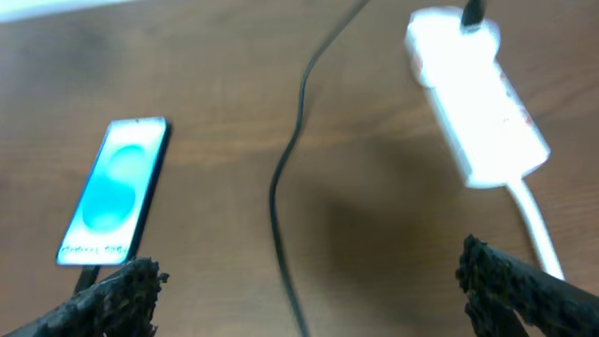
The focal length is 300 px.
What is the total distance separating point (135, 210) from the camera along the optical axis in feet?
0.939

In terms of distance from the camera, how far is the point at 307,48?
38.7 cm

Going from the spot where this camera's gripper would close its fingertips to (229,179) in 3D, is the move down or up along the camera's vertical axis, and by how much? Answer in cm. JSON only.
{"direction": "up", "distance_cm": 2.3}

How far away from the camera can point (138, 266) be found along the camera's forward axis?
87 mm

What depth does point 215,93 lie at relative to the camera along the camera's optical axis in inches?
14.36

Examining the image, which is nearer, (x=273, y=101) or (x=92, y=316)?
(x=92, y=316)

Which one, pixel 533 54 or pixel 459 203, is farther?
pixel 533 54

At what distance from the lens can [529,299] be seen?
0.218ft

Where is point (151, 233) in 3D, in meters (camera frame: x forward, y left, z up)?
(0.281, 0.135, -0.062)

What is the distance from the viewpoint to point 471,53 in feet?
0.890

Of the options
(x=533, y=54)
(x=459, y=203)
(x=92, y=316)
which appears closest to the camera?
(x=92, y=316)

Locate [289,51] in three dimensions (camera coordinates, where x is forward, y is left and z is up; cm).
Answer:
(38.8, 0.9, 14.7)

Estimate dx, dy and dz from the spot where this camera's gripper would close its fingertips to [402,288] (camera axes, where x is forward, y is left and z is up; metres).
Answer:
(0.138, -0.082, -0.059)

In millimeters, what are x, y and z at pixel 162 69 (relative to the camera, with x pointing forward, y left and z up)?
(399, 177, 129)

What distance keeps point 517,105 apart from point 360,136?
0.163 meters

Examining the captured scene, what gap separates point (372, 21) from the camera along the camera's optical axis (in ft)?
1.312

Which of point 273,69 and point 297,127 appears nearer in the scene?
point 297,127

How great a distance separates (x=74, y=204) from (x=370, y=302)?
300 millimetres

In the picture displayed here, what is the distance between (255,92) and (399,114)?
0.165 metres

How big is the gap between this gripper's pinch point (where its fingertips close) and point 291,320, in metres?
0.159

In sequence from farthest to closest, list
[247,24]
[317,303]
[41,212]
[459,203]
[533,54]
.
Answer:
[247,24], [533,54], [41,212], [459,203], [317,303]

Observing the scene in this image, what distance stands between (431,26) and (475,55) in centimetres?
8.3

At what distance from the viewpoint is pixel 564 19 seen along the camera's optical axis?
36.3 centimetres

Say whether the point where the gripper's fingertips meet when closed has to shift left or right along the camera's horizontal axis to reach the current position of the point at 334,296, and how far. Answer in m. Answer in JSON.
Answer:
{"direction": "right", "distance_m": 0.030}

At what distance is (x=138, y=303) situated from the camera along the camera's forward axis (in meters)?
0.085

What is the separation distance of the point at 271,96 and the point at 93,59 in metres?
0.282

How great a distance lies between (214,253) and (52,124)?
28.2 centimetres
